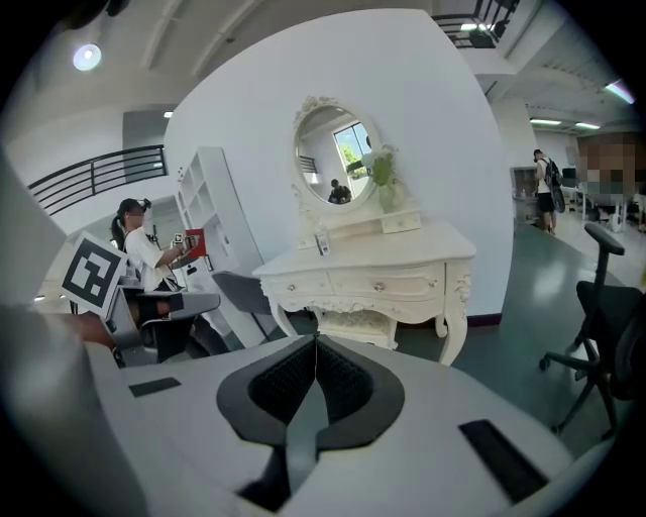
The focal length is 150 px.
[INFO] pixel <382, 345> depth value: 0.614 meters.
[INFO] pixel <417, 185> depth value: 0.642 meters.
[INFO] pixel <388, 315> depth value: 0.515 meters.
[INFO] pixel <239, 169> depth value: 1.147 meters.
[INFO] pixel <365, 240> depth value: 0.691 meters.
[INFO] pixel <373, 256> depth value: 0.496 meters.
